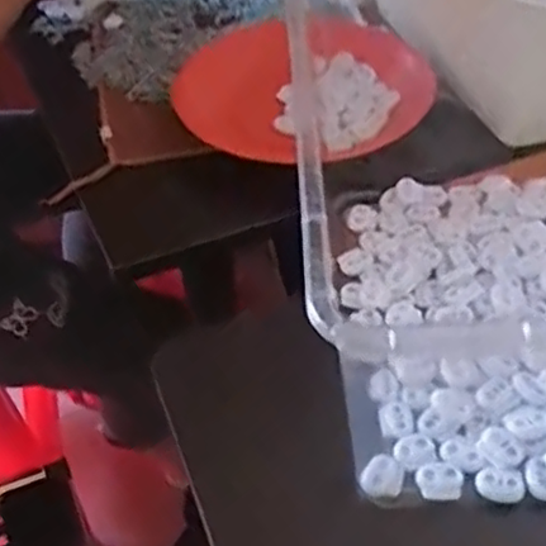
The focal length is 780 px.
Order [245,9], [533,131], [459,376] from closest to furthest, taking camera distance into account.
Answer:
1. [459,376]
2. [533,131]
3. [245,9]

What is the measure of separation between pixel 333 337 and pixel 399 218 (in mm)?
276

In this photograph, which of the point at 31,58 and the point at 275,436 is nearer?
the point at 275,436

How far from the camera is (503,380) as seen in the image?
41.5 cm

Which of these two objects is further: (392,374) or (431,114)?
(431,114)

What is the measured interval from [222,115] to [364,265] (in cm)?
16.8

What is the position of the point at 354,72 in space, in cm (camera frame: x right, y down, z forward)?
(6.7, -16.5, 67.9)

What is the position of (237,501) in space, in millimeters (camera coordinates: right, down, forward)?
(-23, 151, 505)

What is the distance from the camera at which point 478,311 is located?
0.454 m

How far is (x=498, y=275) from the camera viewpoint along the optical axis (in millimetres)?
472

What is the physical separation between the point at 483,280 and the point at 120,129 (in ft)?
1.075

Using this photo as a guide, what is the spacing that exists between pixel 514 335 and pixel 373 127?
0.767 ft

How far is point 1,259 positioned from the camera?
78.9 cm

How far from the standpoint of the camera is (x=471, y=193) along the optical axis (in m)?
0.547

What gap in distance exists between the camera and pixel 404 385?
41.8 centimetres

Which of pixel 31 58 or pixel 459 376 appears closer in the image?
pixel 459 376

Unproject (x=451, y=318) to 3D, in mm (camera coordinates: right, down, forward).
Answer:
(101, 27, 452)

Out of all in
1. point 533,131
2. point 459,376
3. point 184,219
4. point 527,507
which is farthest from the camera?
point 184,219

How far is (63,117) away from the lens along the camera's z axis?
0.744 metres

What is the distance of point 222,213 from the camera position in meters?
0.668

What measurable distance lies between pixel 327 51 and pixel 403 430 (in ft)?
1.388

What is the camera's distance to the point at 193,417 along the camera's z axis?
19.35 inches

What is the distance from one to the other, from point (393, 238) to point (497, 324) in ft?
0.334
